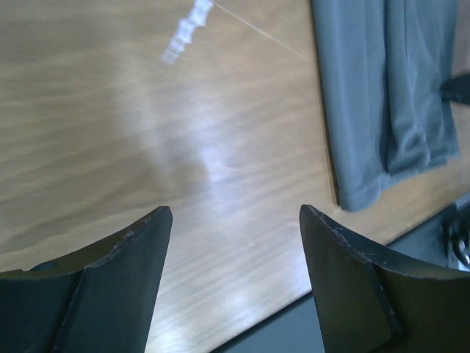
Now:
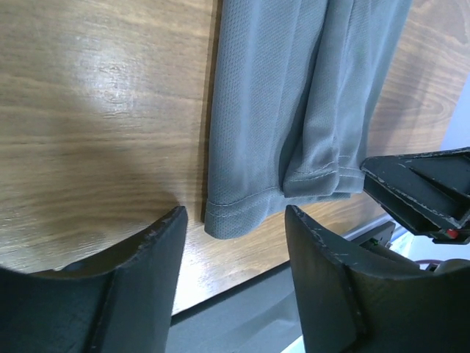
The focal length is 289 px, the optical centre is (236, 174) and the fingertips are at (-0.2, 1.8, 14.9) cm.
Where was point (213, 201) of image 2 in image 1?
[343, 189]
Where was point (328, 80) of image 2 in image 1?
[401, 90]
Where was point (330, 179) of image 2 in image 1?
[423, 156]
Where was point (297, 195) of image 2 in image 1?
[400, 172]
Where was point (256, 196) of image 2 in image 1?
[370, 180]
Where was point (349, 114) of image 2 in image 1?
[426, 102]
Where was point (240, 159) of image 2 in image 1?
[353, 160]
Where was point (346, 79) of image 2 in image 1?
[414, 82]
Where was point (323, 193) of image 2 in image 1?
[420, 167]
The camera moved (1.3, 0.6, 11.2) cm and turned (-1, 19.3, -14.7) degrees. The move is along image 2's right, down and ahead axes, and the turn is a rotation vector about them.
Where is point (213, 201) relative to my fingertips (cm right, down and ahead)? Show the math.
In image 1: (343, 189)
Lens distortion: small
With the camera's turn undone = (343, 189) rotated by (1, -19.3, 14.7) degrees = (236, 196)
Parallax in x = 236 − 213 = 23 px
Pixels from centre = 236 − 236 = 0 px
Depth = (focal length × move right − pixels from centre × move ahead) ÷ parallax = (289 × 1.3 − 0 × 11.2) ÷ 23 = (375.7 − 0) ÷ 23 = 375.7 ÷ 23 = 16.3 cm
Right of the camera = (x − centre x) × depth ÷ focal length = (213 − 236) × 16.3 ÷ 289 = -1.3 cm
Down from the camera = (y − centre y) × depth ÷ focal length = (201 − 174) × 16.3 ÷ 289 = 1.5 cm
Offset = (right, down, depth) − fingertips = (-1.3, 1.5, 16.3) − (-0.2, 1.8, 14.9) = (-1.1, -0.3, 1.4) cm
Would the fingertips close on that exact spot? maybe
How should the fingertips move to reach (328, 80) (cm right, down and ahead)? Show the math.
In image 1: (401, 90)
Lens distortion: small
With the camera's turn undone = (401, 90) rotated by (1, -19.3, 14.7) degrees = (304, 123)
Parallax in y = 123 − 80 = 43 px
Pixels from centre = 123 − 174 = -51 px
Depth = (focal length × move down − pixels from centre × move ahead) ÷ parallax = (289 × 0.6 − (-51) × 11.2) ÷ 43 = (173.4 − (-571.2)) ÷ 43 = 744.6 ÷ 43 = 17.3 cm
Right of the camera = (x − centre x) × depth ÷ focal length = (328 − 236) × 17.3 ÷ 289 = 5.5 cm
Down from the camera = (y − centre y) × depth ÷ focal length = (80 − 174) × 17.3 ÷ 289 = -5.6 cm
Offset = (right, down, depth) − fingertips = (5.5, -5.6, 17.3) − (-0.2, 1.8, 14.9) = (5.7, -7.4, 2.4) cm
Would the fingertips close on that exact spot? no
